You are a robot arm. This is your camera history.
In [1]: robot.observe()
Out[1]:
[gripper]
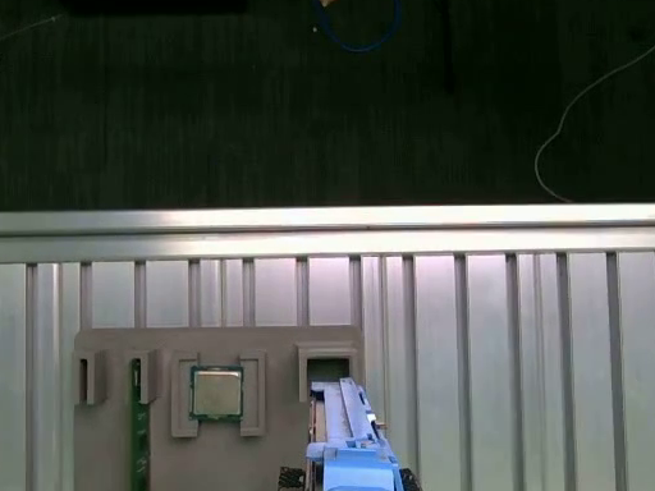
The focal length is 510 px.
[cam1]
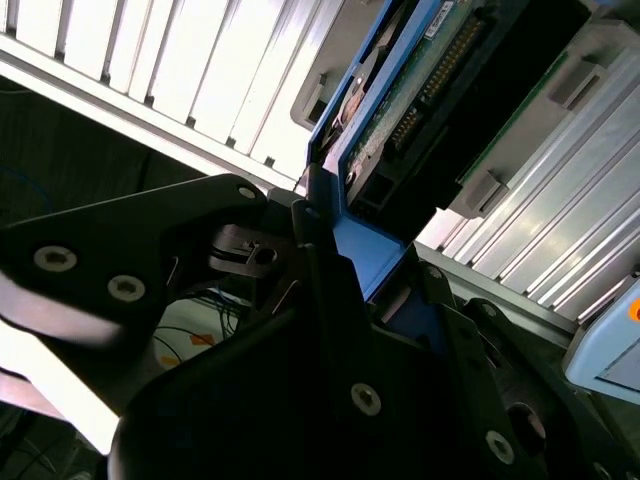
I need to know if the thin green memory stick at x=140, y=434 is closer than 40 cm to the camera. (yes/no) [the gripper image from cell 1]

yes

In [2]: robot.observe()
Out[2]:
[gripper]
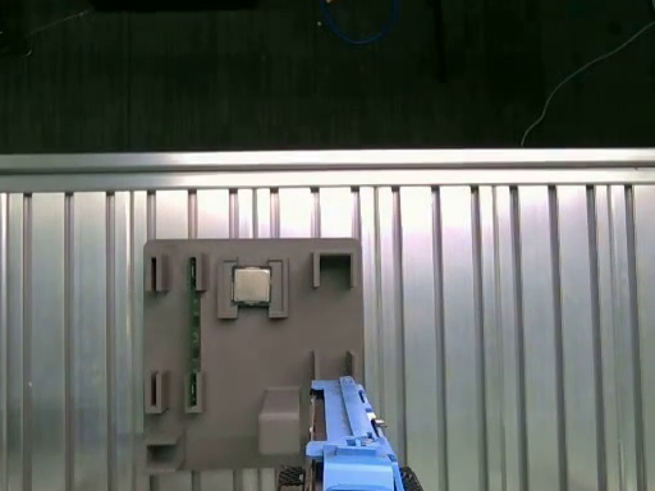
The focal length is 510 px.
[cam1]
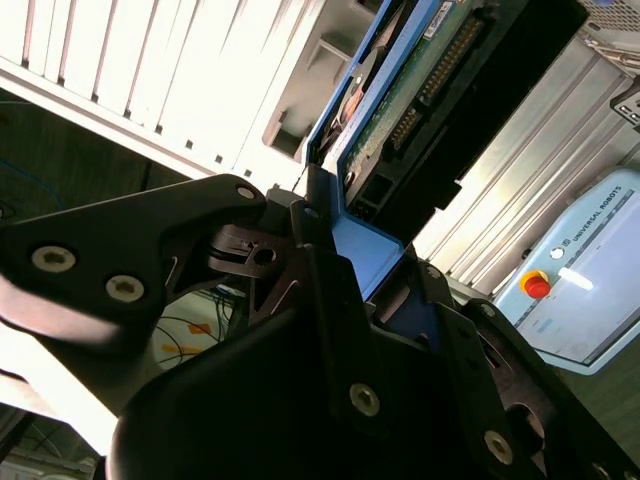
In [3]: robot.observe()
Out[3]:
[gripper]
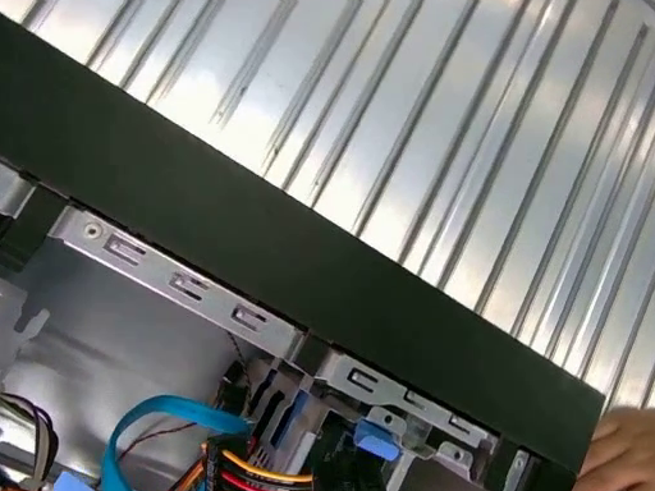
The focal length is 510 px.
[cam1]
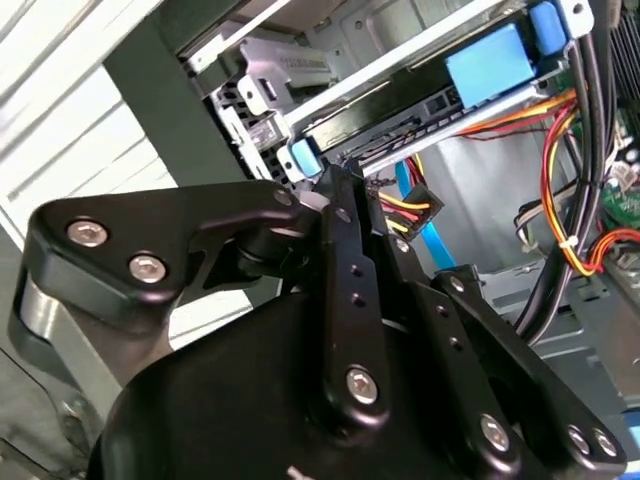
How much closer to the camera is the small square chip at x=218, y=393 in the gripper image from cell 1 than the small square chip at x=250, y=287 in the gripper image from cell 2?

12.3 cm

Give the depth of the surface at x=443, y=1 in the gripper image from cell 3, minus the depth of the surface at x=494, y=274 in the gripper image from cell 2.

-10.2 cm

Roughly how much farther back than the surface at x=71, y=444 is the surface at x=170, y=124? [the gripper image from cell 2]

roughly 84.1 cm

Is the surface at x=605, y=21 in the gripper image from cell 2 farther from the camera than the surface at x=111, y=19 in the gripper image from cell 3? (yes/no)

yes

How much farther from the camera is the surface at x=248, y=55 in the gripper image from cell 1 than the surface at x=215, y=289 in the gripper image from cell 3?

106.8 cm

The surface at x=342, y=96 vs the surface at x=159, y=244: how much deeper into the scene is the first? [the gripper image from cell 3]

roughly 21.5 cm

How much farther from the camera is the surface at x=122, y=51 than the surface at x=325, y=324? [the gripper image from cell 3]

roughly 14.9 cm

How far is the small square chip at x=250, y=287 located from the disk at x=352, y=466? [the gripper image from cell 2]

roughly 35.3 cm

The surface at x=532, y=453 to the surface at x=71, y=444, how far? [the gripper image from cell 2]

roughly 44.6 cm

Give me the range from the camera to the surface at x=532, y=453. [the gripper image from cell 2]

roughly 48.6 cm

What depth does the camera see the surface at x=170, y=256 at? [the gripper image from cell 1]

roughly 37.1 cm

